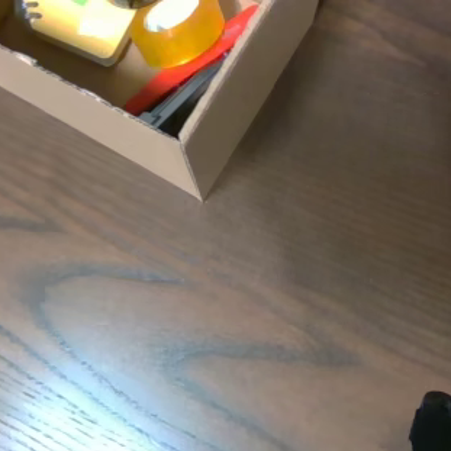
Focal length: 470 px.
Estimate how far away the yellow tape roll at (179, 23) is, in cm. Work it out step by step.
True size: about 5.2 cm
Edges: (131, 34), (221, 34)
Size in the image = 221 - 131 = 90 px
Distance = focal length * true size / size in the image = 470 * 5.2 / 90 = 27.2 cm
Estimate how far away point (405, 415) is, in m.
0.261
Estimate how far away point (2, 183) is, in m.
0.308
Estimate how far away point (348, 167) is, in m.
0.281
